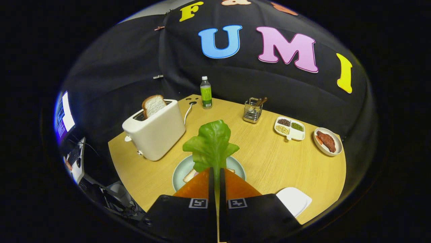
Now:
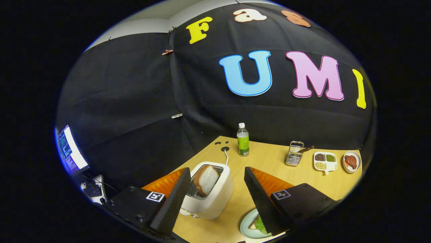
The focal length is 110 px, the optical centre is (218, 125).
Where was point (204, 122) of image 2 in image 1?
[181, 83]
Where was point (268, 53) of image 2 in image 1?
[240, 27]
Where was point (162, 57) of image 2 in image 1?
[153, 32]
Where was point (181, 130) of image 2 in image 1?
[160, 90]
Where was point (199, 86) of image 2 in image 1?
[180, 52]
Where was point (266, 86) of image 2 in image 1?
[234, 50]
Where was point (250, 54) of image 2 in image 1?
[224, 28]
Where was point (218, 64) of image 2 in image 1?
[197, 35]
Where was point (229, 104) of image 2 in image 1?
[202, 66]
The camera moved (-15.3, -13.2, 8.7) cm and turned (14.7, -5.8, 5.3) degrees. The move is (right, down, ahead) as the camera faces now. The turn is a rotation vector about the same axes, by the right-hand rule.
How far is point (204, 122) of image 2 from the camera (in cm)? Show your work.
Same point in image 1: (181, 83)
Lens distortion: too large to triangulate
Estimated depth ≈ 90.9 cm
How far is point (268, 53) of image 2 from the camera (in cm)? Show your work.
Same point in image 1: (240, 27)
Lens distortion: too large to triangulate
Estimated depth ≈ 43.5 cm
